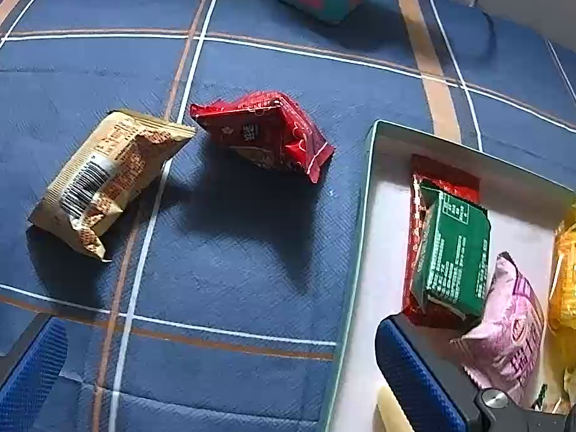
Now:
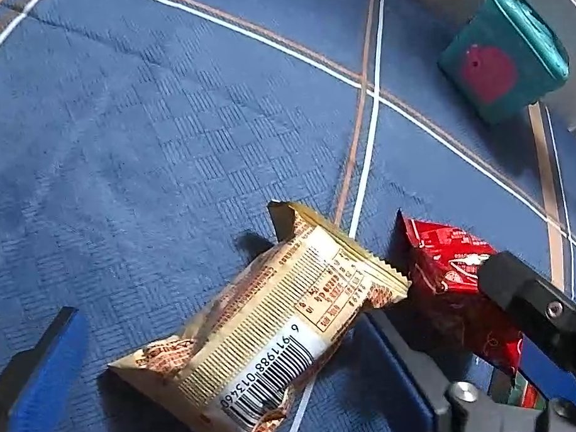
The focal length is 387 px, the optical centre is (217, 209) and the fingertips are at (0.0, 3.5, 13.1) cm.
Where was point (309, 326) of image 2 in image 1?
[100, 154]
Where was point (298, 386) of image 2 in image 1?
[108, 194]
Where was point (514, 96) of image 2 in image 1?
out of view
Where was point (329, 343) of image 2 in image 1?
[114, 162]
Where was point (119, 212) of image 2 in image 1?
[36, 148]
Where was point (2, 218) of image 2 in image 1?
out of view
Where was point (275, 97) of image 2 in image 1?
[124, 64]
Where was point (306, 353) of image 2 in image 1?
[100, 168]
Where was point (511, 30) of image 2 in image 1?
out of view
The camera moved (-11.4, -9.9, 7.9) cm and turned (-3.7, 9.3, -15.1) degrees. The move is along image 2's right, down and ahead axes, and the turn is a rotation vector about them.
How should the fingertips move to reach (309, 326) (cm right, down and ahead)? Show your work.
Same point in image 1: (100, 154)
Lens distortion: small
With the camera's turn undone = (100, 154) rotated by (3.7, -9.3, 15.1) degrees = (50, 85)
Parallax in x = 50 - 309 = -259 px
Pixels from centre = 50 - 217 = -167 px
Depth = (focal length * move right - pixels from centre * move ahead) / parallax = (387 * (-11.4) - (-167) * 7.9) / (-259) = (-4411.8 - (-1319.3)) / (-259) = -3092.5 / (-259) = 11.9 cm
Right of the camera: about 3.0 cm
Down from the camera: about 3.8 cm
Offset = (right, down, depth) - fingertips = (3.0, 3.8, 11.9) - (0.0, 3.5, 13.1) = (3.0, 0.3, -1.2) cm
Between the fingers? maybe
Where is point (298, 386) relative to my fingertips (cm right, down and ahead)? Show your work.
Same point in image 1: (108, 194)
Lens distortion: large, but it mostly cancels out here
With the camera's turn undone = (108, 194) rotated by (3.7, -9.3, 15.1) degrees = (48, 129)
Parallax in y = 129 - 386 = -257 px
Pixels from centre = 129 - 209 = -80 px
Depth = (focal length * move down - pixels from centre * move ahead) / parallax = (387 * (-9.9) - (-80) * 7.9) / (-257) = (-3831.3 - (-632)) / (-257) = -3199.3 / (-257) = 12.4 cm
Right of the camera: about 2.9 cm
Down from the camera: about 6.2 cm
Offset = (right, down, depth) - fingertips = (2.9, 6.2, 12.4) - (0.0, 3.5, 13.1) = (2.9, 2.7, -0.7) cm
Between the fingers? no
